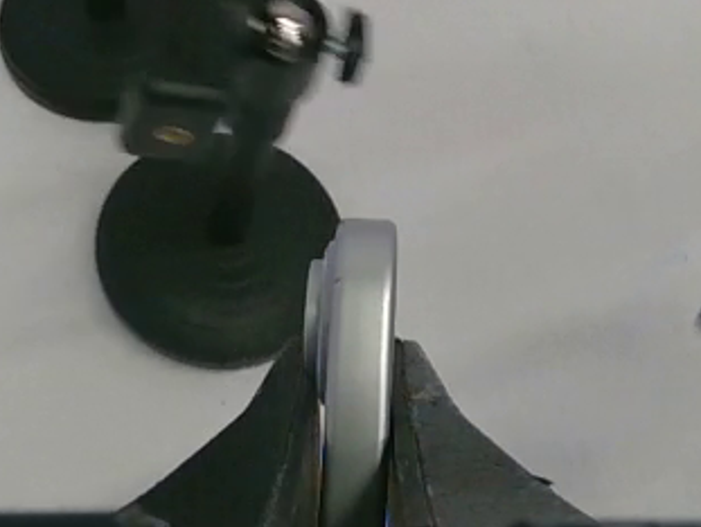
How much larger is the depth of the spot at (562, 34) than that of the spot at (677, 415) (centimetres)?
8.3 cm.
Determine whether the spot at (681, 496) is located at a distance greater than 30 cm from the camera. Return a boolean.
True
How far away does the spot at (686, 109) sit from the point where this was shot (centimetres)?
46.9 cm.
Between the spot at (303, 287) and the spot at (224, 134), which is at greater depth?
The spot at (303, 287).
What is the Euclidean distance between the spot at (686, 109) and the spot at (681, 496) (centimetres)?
20.6 cm.
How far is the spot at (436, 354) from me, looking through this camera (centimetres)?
40.5 cm.
